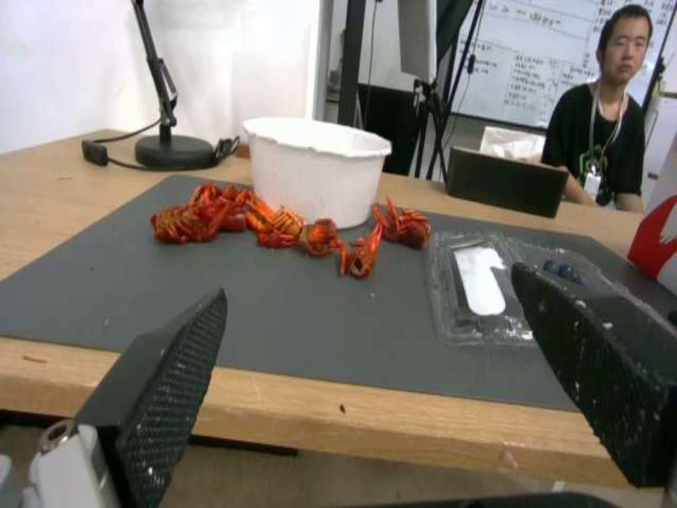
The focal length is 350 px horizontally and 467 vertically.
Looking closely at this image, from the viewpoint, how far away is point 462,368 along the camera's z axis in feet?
0.930

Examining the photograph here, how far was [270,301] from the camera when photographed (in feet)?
1.071

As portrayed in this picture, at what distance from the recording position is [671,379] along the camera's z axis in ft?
0.214

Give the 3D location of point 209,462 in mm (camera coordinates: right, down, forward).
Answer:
(-410, 478, 1089)

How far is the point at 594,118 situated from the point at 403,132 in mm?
1165

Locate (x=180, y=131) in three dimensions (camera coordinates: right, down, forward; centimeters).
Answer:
(-38.6, -24.1, 83.3)

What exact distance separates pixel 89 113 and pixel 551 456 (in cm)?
102.7

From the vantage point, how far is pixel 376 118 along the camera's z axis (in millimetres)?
2653

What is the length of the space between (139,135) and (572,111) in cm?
202.2

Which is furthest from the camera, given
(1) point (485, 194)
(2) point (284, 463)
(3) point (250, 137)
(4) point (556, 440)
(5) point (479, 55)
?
(5) point (479, 55)

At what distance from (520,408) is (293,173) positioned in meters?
0.323

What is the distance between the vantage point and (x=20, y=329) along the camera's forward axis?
0.843ft

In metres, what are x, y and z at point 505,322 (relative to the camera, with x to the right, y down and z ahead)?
(0.161, 0.043, 0.327)

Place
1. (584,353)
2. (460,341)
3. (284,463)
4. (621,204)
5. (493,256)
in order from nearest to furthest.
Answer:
1. (584,353)
2. (460,341)
3. (493,256)
4. (284,463)
5. (621,204)

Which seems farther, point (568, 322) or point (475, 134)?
point (475, 134)

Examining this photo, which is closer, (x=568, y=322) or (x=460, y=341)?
(x=568, y=322)

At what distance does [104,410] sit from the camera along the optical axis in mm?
68

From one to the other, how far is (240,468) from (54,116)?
2.923 ft

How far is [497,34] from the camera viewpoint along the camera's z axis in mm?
2353

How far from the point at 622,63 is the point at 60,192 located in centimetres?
225.1

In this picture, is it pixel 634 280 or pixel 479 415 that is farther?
pixel 634 280

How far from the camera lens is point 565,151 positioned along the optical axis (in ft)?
5.935

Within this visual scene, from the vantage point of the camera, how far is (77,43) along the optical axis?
778mm
